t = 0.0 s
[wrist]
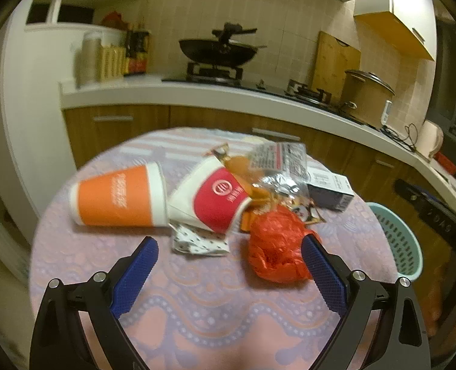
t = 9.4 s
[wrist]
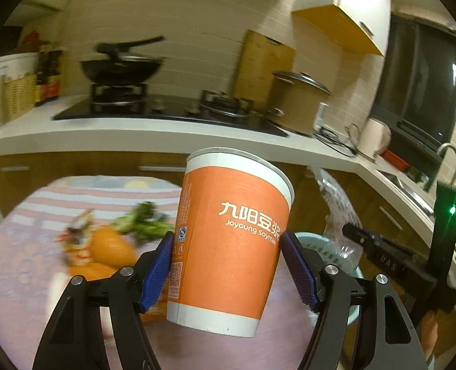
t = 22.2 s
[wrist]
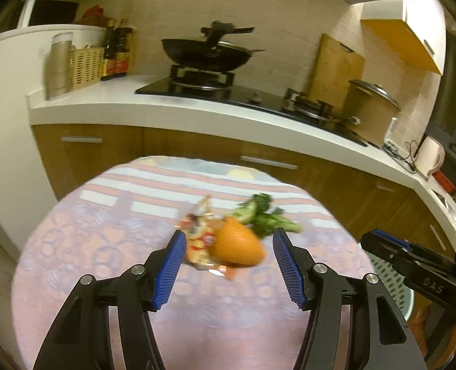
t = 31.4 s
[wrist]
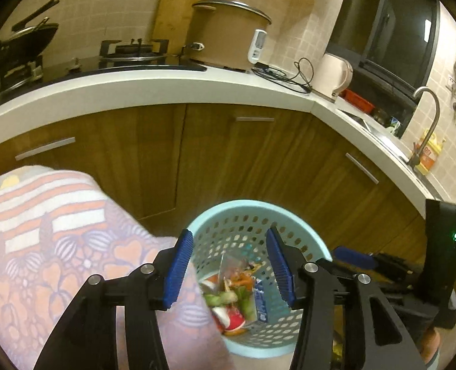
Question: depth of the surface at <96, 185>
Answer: 215 millimeters, roughly.

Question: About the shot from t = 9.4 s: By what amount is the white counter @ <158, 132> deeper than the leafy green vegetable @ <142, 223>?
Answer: Roughly 100 millimeters.

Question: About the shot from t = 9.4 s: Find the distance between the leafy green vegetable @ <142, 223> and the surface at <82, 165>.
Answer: 254 millimeters

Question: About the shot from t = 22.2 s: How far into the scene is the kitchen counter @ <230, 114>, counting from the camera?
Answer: Approximately 352 millimeters.

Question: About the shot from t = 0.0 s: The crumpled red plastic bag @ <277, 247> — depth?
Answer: Depth: 165 millimeters.

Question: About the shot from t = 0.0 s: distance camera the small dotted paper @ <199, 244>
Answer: Around 185 millimeters.

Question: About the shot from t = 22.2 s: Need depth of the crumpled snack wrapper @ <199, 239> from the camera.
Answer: 226 millimeters.

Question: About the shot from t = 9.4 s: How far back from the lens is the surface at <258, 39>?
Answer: Looks like 747 millimeters.

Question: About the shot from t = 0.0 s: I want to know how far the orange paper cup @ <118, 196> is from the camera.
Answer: Somewhere near 171 millimeters.

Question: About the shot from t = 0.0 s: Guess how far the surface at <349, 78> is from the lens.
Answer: Approximately 614 millimeters.

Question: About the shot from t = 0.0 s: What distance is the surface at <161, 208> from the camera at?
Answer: It's 184 millimeters away.

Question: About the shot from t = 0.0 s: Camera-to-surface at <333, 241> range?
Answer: I'd say 230 millimeters.

